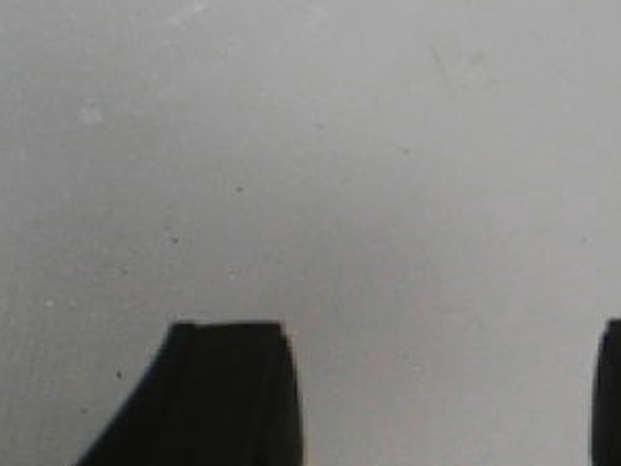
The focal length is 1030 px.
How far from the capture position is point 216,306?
281 mm

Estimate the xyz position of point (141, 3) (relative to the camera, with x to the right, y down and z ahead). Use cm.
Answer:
(-4.8, -6.5, 29.3)

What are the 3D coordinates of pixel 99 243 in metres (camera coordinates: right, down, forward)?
(-0.055, 0.002, 0.282)

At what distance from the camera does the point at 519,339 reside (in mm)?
283

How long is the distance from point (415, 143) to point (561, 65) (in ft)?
0.167

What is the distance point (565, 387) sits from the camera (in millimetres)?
281

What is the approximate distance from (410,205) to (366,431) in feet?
0.201

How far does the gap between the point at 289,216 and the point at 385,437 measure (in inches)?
2.52

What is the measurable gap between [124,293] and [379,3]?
10.8cm

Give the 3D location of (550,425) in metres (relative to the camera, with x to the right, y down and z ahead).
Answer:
(0.065, 0.052, 0.280)

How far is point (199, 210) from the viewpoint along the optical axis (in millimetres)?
285

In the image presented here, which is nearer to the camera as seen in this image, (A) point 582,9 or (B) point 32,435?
(B) point 32,435

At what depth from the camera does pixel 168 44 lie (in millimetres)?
292

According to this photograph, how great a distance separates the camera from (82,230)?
282 millimetres

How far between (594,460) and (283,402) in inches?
1.35

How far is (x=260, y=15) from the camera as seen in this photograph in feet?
0.966

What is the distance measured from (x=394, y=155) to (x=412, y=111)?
0.56 inches

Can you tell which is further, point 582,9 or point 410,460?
point 582,9

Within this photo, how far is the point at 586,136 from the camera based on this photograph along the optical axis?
29.3 centimetres

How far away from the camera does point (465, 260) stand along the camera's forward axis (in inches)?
11.25
